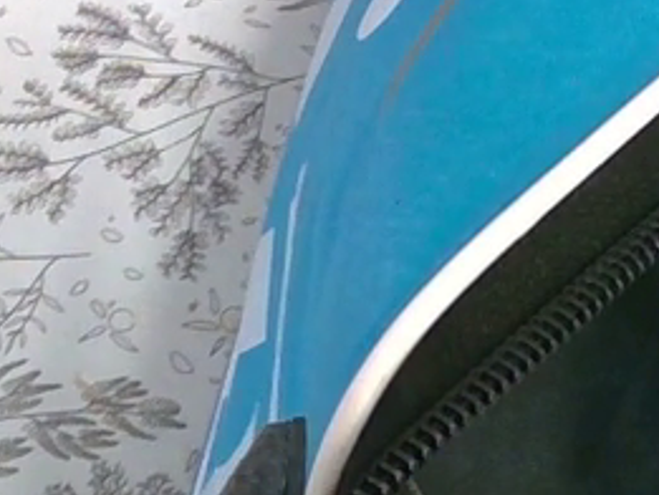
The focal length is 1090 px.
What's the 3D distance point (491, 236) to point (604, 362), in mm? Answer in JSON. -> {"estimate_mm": 170}
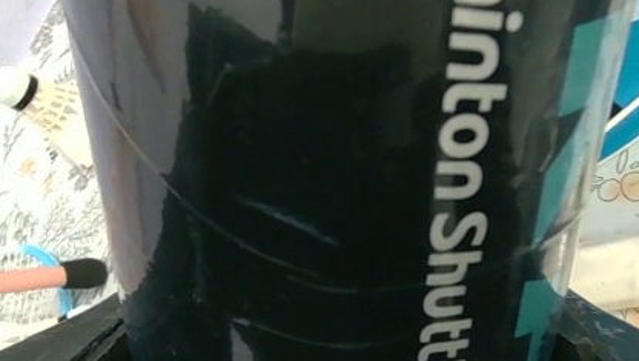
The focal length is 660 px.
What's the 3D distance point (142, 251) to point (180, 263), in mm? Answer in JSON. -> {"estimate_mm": 7}
